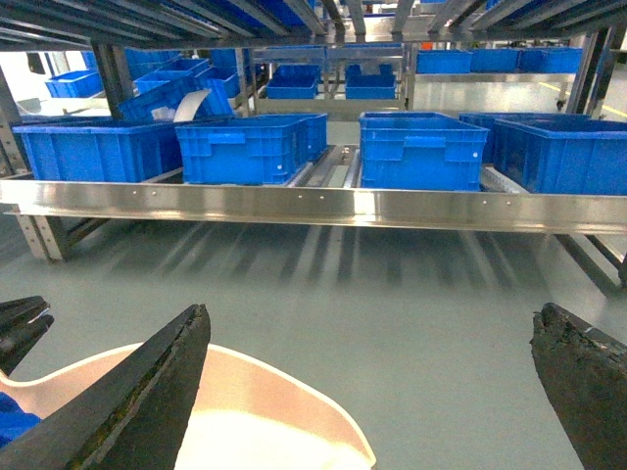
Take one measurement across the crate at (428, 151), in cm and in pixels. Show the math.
Physical size ≈ 31.2 cm
Edge pixels: (362, 149), (481, 153)
Size in the image = √((481 − 362)² + (153 − 149)²) = 119 px
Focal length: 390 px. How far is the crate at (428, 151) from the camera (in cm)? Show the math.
Distance = focal length × physical size ÷ size in the image = 390 × 31.2 ÷ 119 = 102.3 cm
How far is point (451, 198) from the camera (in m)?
1.02
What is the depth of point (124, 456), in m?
0.07
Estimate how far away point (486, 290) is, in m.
1.15
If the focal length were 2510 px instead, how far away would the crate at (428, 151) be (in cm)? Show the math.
Distance = focal length × physical size ÷ size in the image = 2510 × 31.2 ÷ 119 = 658.1 cm
